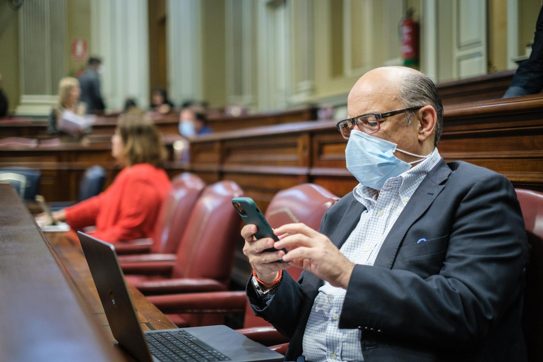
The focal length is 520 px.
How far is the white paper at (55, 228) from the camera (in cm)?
288.1
